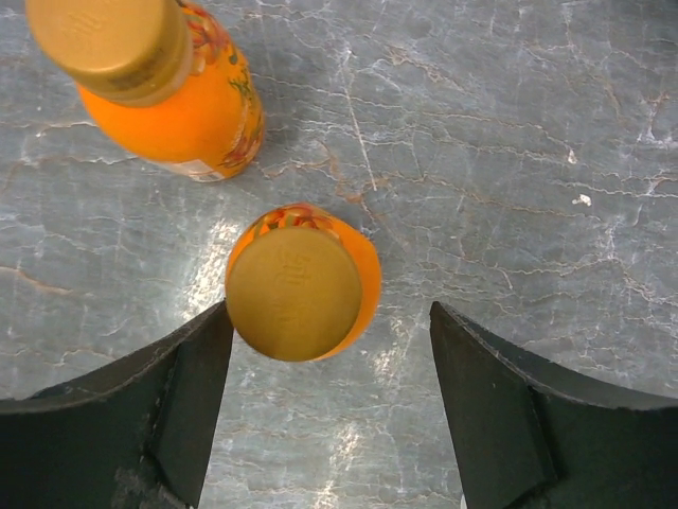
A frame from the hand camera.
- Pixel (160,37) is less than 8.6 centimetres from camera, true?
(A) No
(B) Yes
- A
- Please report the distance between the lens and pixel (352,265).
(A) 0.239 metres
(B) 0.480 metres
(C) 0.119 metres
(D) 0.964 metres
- C
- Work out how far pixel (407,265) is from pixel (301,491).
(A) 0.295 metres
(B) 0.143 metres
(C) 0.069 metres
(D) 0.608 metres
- B
